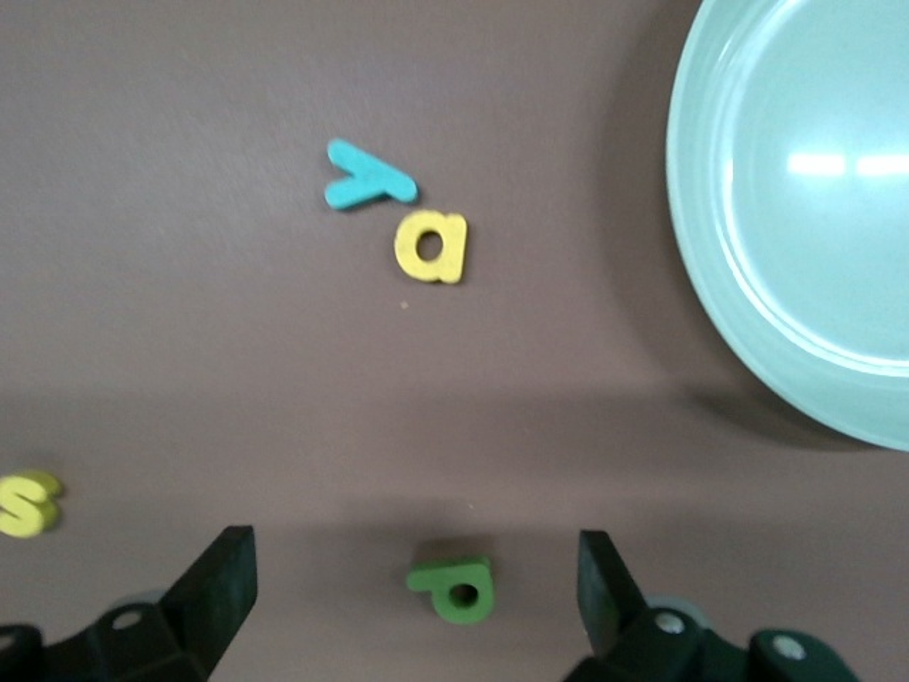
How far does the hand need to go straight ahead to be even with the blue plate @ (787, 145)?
Looks like 40 millimeters.
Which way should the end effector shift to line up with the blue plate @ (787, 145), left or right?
Easy: right.
